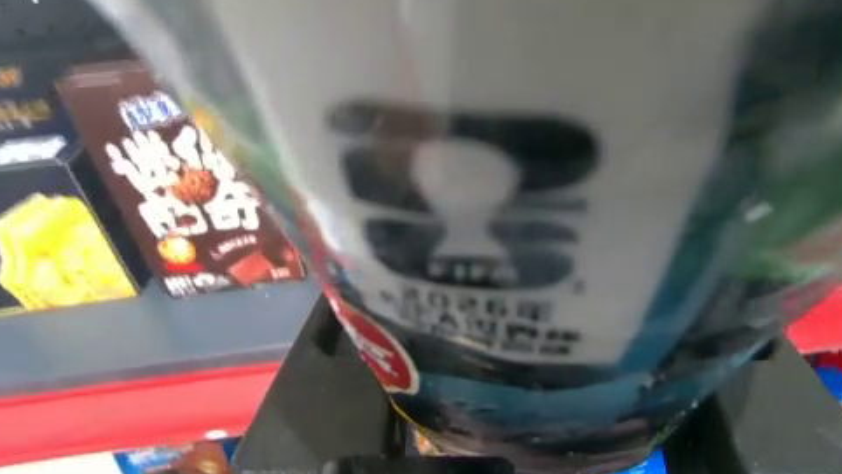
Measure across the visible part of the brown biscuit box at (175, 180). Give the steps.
Real size ~ 14.7 cm
Opposite edges: (104, 63), (240, 286)
Size in the image = sqrt((240 - 104)**2 + (286 - 63)**2) = 261 px
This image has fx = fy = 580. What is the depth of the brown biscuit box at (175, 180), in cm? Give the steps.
Depth = focal length * real size / size in the image = 580 * 14.7 / 261 = 32.7 cm
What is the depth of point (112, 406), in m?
0.317
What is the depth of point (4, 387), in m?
0.314
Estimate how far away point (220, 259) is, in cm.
35.0
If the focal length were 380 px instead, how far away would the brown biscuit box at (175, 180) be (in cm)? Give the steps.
Depth = focal length * real size / size in the image = 380 * 14.7 / 261 = 21.4 cm
